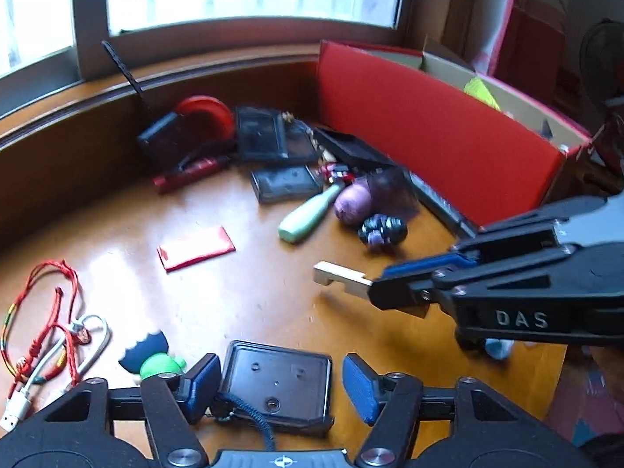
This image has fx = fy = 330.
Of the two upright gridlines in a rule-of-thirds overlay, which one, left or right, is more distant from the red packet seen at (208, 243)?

Right

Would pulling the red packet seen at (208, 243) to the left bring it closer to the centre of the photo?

No

